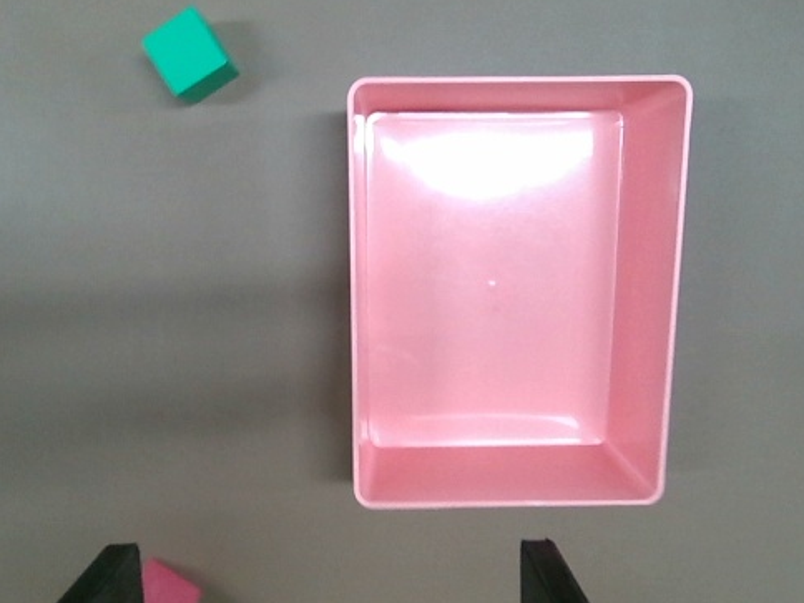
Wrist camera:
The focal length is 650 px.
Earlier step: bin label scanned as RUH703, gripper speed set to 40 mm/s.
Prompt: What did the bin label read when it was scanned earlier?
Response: It read RUH703.

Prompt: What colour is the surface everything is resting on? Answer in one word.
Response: Grey

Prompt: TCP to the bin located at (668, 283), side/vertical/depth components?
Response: Right: 23.4 cm; up: 4.8 cm; forward: 32.0 cm.

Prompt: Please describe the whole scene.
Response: An empty pink rectangular bin sits on a plain grey surface, with a bright reflection on its inside. A green block lies to the upper left of the bin. At the bottom edge are two dark gripper fingers, with part of a pink object beside the left one.

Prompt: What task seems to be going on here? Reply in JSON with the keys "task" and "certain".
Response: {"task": "putting blocks into a container", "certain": false}

